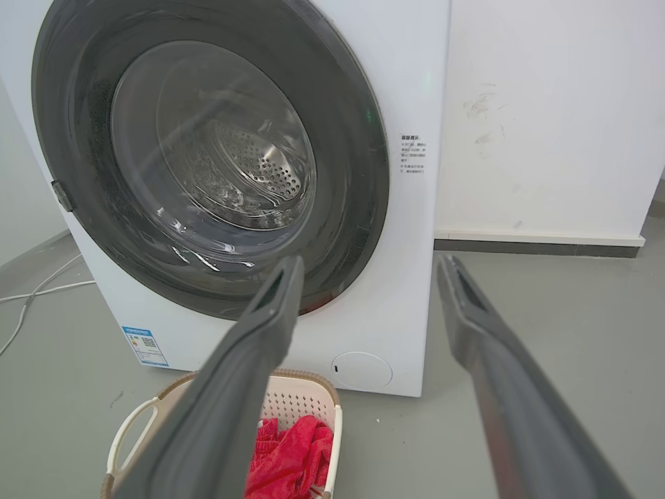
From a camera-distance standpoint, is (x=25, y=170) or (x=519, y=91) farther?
(x=25, y=170)

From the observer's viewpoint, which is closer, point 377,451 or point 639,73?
point 377,451

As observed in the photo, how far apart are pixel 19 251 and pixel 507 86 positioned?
160.9cm

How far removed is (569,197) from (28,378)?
149.8 centimetres

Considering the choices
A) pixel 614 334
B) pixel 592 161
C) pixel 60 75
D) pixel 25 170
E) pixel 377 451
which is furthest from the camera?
pixel 25 170

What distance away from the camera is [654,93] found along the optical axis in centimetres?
77.7

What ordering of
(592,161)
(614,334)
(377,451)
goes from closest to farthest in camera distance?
(377,451), (614,334), (592,161)

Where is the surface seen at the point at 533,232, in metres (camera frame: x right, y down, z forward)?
(0.637, -0.055, 1.036)

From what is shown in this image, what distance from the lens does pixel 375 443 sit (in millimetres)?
622

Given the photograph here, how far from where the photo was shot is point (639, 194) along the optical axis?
906 millimetres

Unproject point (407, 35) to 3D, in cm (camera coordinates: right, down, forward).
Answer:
(7.8, -22.6, 35.0)

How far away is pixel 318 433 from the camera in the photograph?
0.564 m

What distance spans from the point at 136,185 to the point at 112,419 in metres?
0.495

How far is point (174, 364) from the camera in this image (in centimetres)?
76.3

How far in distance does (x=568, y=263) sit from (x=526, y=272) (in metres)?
0.154

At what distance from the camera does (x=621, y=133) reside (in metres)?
0.841

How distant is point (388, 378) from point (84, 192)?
0.583 m

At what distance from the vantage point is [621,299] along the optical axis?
33.63 inches

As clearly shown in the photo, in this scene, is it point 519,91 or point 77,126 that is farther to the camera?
point 519,91

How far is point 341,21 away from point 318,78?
0.216ft

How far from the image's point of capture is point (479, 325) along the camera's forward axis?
0.079m

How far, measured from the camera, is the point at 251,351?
0.266 ft

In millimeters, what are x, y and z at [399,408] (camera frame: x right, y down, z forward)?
(132, 316, 673)
